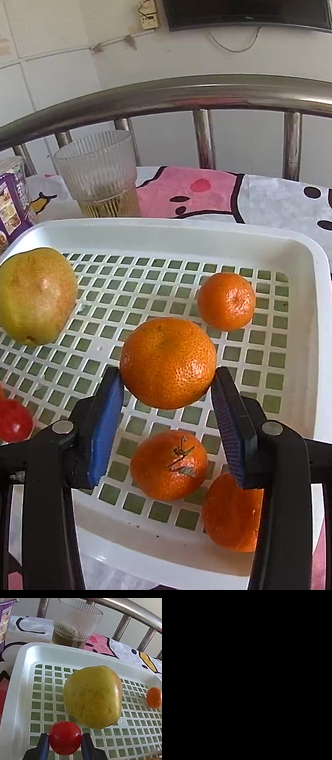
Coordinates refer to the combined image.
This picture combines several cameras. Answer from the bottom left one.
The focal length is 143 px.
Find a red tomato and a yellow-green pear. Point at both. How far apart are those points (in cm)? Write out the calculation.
Red tomato: pixel (65, 734), depth: about 11.6 cm
Yellow-green pear: pixel (93, 696), depth: about 13.5 cm
Gap across the image: about 4.2 cm
Depth gap = 13.5 - 11.6 = 1.9 cm
Straight-line distance = sqrt(gap across the image^2 + depth gap^2) = sqrt(4.2^2 + 1.9^2) = 4.6 cm
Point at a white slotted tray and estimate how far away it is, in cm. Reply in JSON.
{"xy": [20, 670], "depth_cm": 17.1}
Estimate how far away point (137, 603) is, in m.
1.122
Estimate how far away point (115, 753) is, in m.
0.162
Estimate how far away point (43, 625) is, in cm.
33.7
